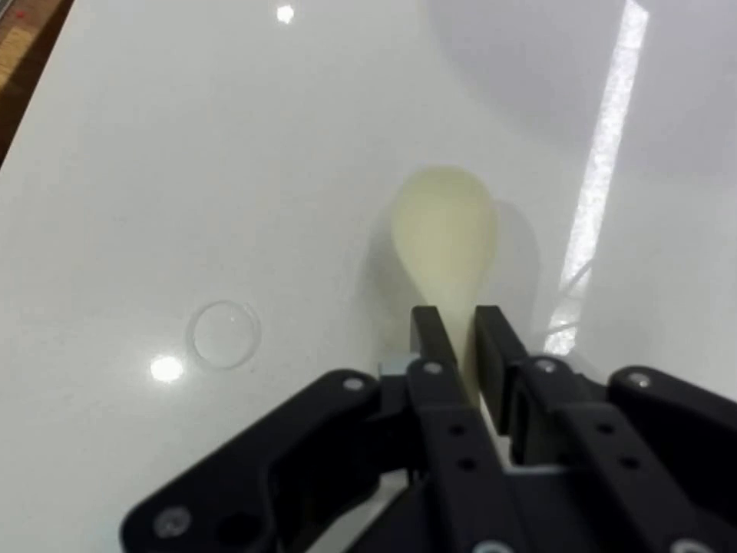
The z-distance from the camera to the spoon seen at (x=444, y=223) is 18.0 cm.
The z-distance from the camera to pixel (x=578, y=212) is 22.0 cm.
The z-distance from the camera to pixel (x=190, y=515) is 8.4 cm.
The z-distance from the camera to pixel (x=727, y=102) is 22.4 cm.
